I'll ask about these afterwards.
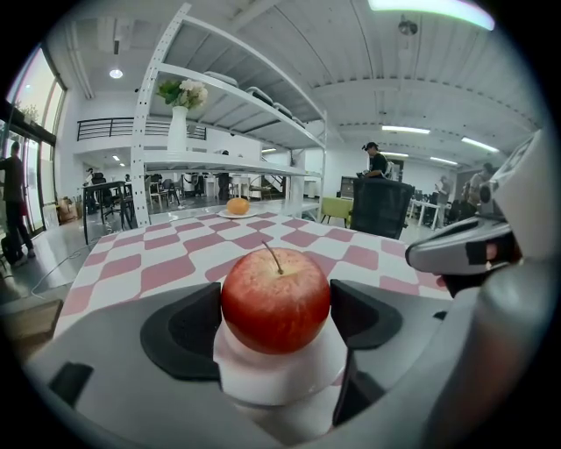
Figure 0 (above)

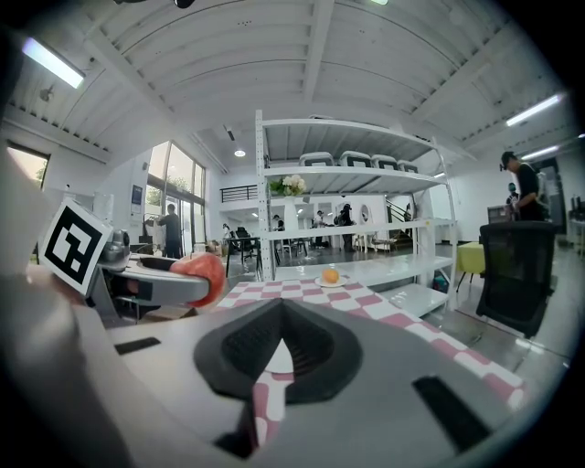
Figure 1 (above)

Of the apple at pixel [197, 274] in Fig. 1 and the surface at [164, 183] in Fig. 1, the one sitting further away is the surface at [164, 183] in Fig. 1.
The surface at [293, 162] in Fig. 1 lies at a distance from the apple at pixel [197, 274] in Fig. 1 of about 162.4 cm.
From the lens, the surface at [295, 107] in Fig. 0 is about 130.0 cm away.
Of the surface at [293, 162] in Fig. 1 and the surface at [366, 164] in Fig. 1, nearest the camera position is the surface at [366, 164] in Fig. 1.
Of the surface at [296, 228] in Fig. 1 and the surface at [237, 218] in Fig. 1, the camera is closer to the surface at [296, 228] in Fig. 1.
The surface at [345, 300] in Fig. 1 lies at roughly 43.2 cm from the camera.
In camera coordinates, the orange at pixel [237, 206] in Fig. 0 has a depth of 46.9 cm.
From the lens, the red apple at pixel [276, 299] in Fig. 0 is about 6.1 cm away.
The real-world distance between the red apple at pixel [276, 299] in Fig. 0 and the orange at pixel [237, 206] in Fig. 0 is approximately 44.6 cm.
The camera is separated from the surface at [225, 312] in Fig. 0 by 6.6 cm.
